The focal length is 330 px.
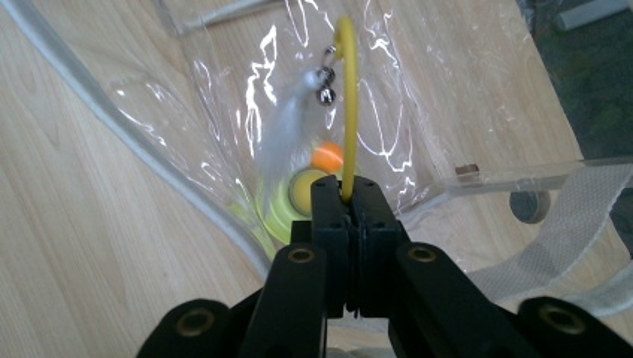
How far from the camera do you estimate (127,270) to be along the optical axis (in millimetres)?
272

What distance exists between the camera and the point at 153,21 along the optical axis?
28.7 cm

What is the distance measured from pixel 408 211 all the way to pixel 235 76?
207mm

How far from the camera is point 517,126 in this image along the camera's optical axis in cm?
34.3

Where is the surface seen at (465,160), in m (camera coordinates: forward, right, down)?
(0.330, 0.152, -0.019)

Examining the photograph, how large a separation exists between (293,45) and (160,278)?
0.241 meters

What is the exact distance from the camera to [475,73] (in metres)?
0.338

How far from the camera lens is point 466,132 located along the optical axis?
13.07 inches

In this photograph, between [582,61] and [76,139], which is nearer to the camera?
[76,139]

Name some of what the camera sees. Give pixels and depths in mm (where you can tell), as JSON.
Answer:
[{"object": "white feather", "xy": [279, 146], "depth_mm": 299}, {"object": "woven strap", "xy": [568, 217], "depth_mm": 164}, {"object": "orange ball", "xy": [326, 157]}]

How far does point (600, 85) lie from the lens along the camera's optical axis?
3.880 ft

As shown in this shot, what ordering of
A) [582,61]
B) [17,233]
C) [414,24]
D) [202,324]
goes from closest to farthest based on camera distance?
[202,324] < [17,233] < [414,24] < [582,61]

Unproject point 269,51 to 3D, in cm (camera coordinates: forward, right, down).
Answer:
(30.3, -4.3, -11.9)

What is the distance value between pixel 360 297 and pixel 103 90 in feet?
0.965

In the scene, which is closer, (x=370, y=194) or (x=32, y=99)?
(x=370, y=194)

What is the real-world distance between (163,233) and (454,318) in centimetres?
27.3

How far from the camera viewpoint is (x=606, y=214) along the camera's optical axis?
0.149 meters

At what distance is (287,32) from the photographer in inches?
12.07
